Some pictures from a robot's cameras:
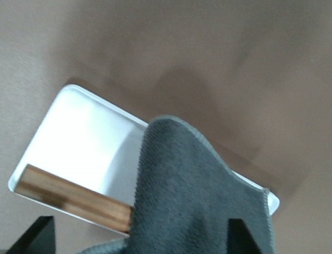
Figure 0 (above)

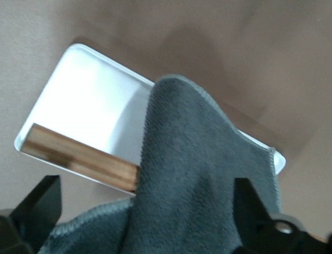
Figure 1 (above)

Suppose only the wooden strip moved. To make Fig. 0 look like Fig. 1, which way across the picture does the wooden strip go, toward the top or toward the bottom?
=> toward the top
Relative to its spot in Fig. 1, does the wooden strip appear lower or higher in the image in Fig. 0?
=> lower
